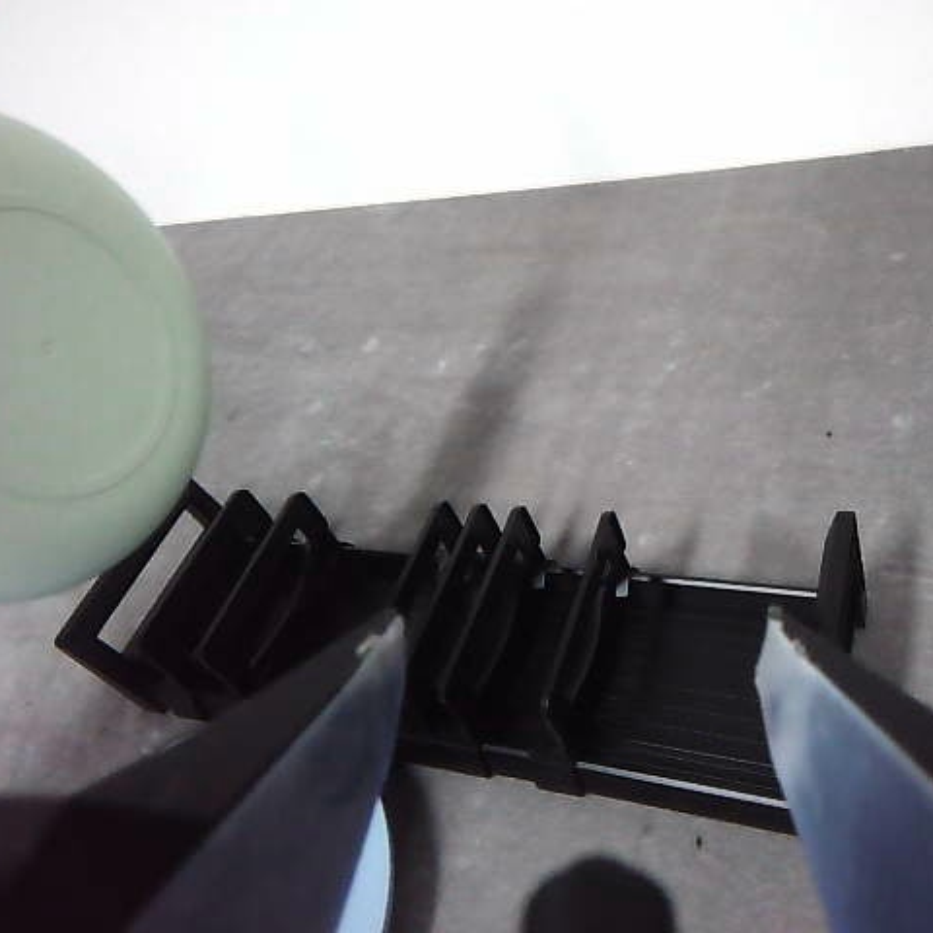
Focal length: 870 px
Lateral offset, tool tip to the green plate located at (x=55, y=350)? (in centimetres) Positive means left. +20.9
I need to line up with the rack located at (x=514, y=630). How far sideways? (in centimetres) Count left as positive. +3.6
What's the along-axis gap between the gripper tips and the green plate located at (x=55, y=350)? (in centimetres) 22.6
Give the depth of the rack located at (x=514, y=630) relative to the camera. (in centimetres) 45.5
